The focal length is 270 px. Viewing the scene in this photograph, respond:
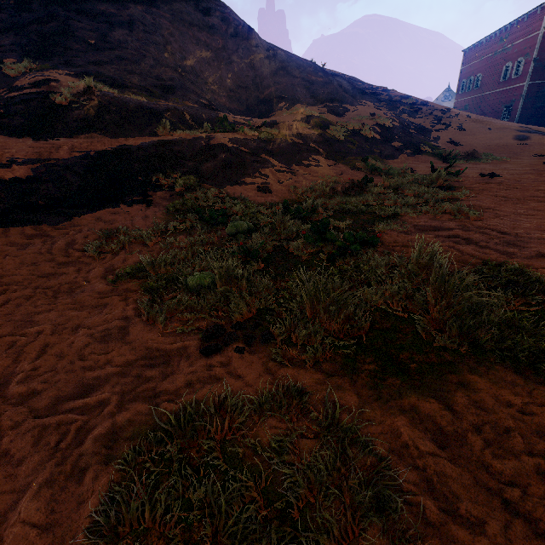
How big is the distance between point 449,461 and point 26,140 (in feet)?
32.5

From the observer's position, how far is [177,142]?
751 cm

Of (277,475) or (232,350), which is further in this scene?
(232,350)

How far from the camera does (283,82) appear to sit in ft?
58.8

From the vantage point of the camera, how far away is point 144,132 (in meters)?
8.92

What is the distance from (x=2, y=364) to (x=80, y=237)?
3178 millimetres

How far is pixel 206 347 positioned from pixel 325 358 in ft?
3.14

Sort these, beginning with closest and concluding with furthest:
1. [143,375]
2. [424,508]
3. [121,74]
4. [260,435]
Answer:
[424,508] < [260,435] < [143,375] < [121,74]

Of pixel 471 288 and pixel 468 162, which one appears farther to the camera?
pixel 468 162

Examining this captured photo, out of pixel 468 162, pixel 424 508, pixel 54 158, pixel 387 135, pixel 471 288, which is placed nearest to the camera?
pixel 424 508

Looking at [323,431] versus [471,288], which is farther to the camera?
[471,288]

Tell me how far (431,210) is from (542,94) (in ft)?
118

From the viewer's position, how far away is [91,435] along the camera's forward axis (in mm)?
1613

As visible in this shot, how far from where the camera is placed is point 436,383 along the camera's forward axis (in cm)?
181

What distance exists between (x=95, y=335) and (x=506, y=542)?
9.87 ft

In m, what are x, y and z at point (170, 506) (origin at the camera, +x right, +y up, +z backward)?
(-0.46, -1.05, -1.23)

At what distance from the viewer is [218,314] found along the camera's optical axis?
8.86 ft

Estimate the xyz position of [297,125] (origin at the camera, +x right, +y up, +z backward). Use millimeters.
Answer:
(1147, 6705, -12438)

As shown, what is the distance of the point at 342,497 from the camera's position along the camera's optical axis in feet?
3.85

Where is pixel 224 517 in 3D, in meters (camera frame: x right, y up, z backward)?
(-0.20, -1.02, -1.14)

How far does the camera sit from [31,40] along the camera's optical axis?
1020cm

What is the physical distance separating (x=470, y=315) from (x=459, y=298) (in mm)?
159

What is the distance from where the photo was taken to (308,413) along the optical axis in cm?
170
